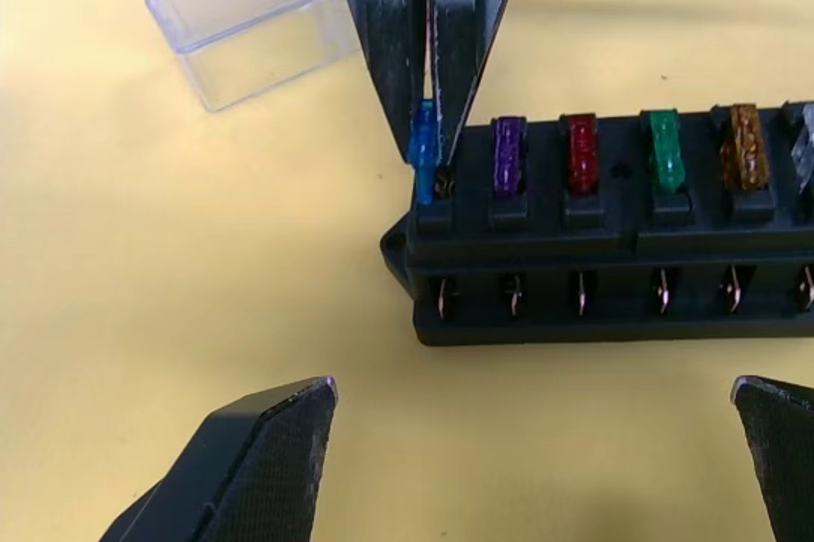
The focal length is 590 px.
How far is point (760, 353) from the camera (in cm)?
13.1
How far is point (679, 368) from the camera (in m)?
0.131
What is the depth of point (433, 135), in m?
0.118
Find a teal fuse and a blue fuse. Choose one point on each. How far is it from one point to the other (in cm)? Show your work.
Teal fuse: pixel (666, 129), depth ≈ 12.0 cm
Blue fuse: pixel (422, 149), depth ≈ 11.8 cm
Gap in the image plane ≈ 5.0 cm
Depth gap = 12.0 - 11.8 = 0.2 cm
Distance = sqrt(gap in the image plane^2 + depth gap^2) = sqrt(5.0^2 + 0.2^2) = 5.0 cm
